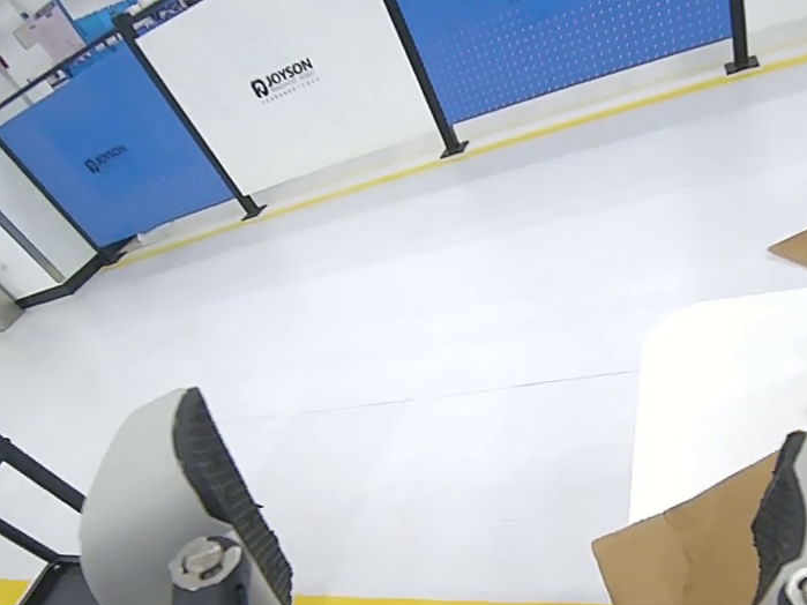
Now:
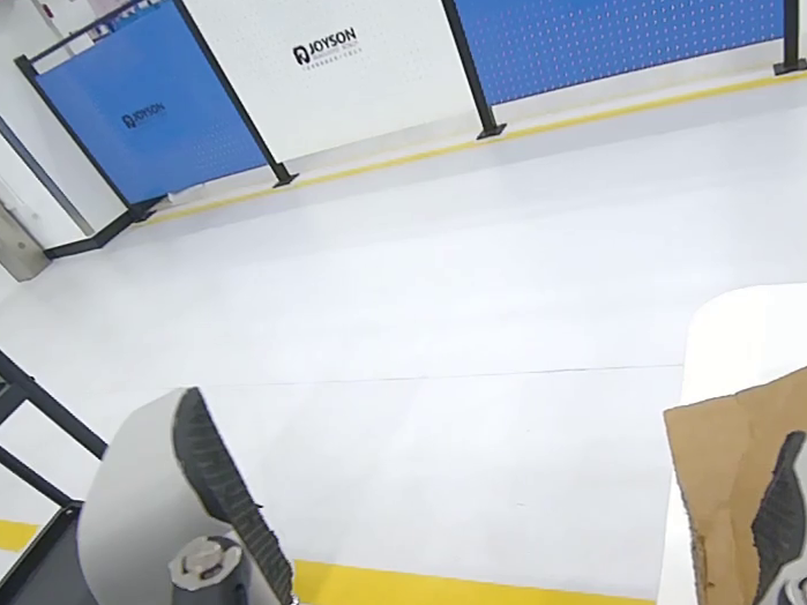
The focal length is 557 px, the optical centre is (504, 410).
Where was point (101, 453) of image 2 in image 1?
[80, 504]
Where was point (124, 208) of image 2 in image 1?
[93, 252]
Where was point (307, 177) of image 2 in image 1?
[275, 208]
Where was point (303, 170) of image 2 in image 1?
[270, 201]
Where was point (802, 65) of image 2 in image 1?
[752, 62]
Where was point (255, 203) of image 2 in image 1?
[224, 238]
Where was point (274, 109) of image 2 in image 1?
[236, 143]
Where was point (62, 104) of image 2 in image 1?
[24, 153]
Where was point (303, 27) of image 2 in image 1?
[258, 60]
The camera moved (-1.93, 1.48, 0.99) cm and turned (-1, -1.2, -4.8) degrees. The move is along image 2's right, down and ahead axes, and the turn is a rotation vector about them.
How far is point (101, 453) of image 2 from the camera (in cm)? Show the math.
Match in image 1: (80, 504)
Lens distortion: too large to triangulate
Depth ≈ 81.8 cm
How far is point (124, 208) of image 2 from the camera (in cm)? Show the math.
Match in image 1: (93, 252)
Lens distortion: too large to triangulate
Depth ≈ 379.5 cm
